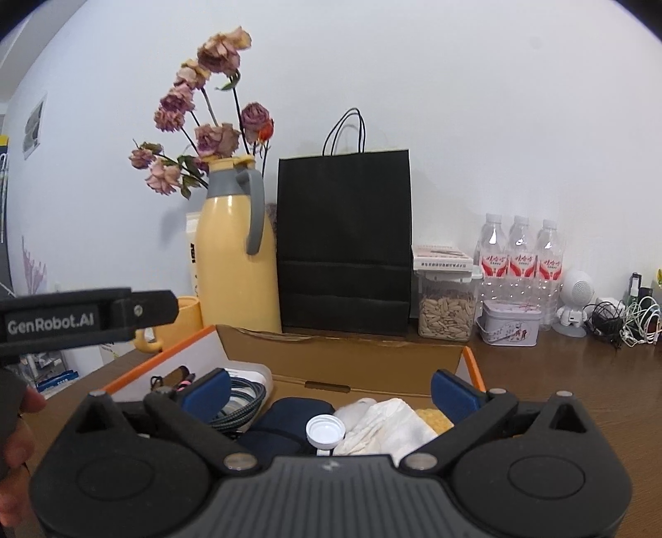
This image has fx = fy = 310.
Check which of the spot at (488, 202) and the spot at (148, 204) is farther from the camera.
[a] the spot at (488, 202)
[b] the spot at (148, 204)
[b] the spot at (148, 204)
Check which of the spot at (77, 390) and the spot at (592, 253) is farther from the camera.
[a] the spot at (592, 253)
[b] the spot at (77, 390)
[a] the spot at (592, 253)
For this image, determine the depth of the spot at (418, 219).
[a] 38 centimetres
[b] 94 centimetres
[c] 60 centimetres
[d] 148 centimetres
[c] 60 centimetres
How far from the camera would you say the spot at (538, 145) is?
[a] 25 centimetres
[b] 7 centimetres
[c] 48 centimetres
[d] 13 centimetres
[c] 48 centimetres
